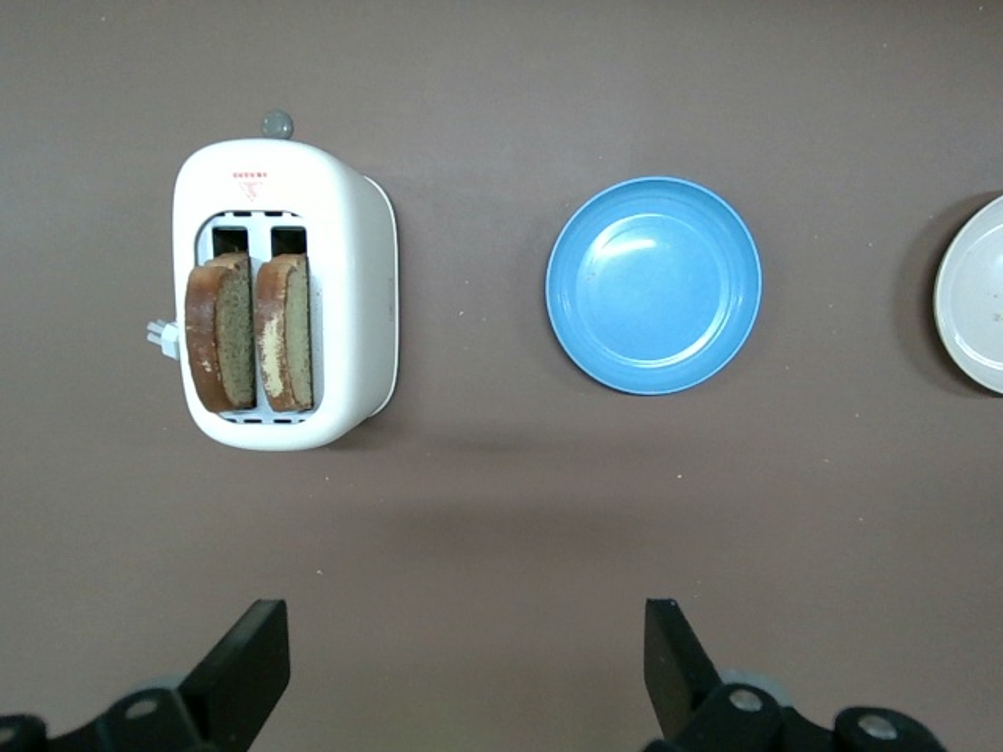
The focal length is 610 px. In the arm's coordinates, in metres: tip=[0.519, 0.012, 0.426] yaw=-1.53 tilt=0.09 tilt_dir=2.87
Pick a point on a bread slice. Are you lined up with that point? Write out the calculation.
Bread slice: pixel (217, 296)
Where the gripper would land: (507, 372)
Offset right in the picture ≈ -0.175 m
Offset up in the picture ≈ 0.082 m
Picture right, in the arm's axes = (cos(yaw), sin(yaw)) = (cos(-1.53), sin(-1.53)) = (0.041, -0.999)
Picture up, in the arm's axes = (-sin(yaw), cos(yaw)) = (0.999, 0.041)
Move = offset right × picture right + offset up × picture up = -0.175 × (0.041, -0.999) + 0.082 × (0.999, 0.041) = (0.075, 0.178) m
Goal = tip + move = (0.519, 0.012) + (0.075, 0.178) = (0.594, 0.190) m
Distance to move = √(0.075² + 0.178²) = 0.193 m
Lined up (within 0.02 m)? 0.193 ≥ 0.02, so no
